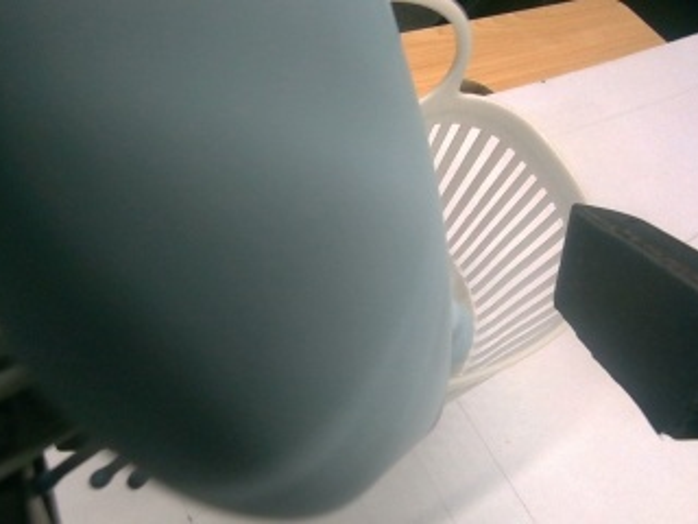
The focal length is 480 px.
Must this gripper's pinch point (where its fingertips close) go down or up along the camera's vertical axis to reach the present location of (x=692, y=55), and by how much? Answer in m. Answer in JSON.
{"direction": "up", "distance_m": 0.170}

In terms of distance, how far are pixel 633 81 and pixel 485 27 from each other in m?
0.127

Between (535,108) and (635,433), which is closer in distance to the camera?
(635,433)

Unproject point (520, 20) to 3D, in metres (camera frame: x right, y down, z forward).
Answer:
(0.152, -0.214, 0.418)

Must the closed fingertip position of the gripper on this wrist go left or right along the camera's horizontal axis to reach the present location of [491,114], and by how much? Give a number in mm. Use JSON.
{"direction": "right", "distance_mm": 49}

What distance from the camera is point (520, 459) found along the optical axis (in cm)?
21.0

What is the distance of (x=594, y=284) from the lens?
93mm

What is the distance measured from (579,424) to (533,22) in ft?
1.164

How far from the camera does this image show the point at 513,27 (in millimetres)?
411

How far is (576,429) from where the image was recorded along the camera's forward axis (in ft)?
0.731

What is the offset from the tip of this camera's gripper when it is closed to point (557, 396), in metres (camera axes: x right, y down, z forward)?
(0.097, 0.070, 0.122)

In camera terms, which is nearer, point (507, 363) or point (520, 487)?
point (507, 363)

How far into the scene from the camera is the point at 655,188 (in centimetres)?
31.8

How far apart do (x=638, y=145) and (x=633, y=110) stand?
0.119ft

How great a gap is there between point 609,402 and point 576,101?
0.225m

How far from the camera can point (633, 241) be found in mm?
84

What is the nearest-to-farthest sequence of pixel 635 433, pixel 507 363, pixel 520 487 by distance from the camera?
1. pixel 507 363
2. pixel 520 487
3. pixel 635 433

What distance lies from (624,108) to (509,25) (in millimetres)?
127

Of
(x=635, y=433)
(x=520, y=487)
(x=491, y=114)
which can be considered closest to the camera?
(x=491, y=114)

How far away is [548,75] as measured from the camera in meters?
0.385

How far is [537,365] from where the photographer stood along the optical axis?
23.5 centimetres

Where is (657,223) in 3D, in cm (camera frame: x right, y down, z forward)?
(19.8, -2.5, 30.2)

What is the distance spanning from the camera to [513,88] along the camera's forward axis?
0.345 metres

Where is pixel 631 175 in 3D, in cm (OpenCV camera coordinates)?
(19.2, -5.9, 32.0)

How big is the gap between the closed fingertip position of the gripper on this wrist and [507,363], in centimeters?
5.3

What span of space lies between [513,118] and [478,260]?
0.214 ft

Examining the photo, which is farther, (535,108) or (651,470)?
(535,108)
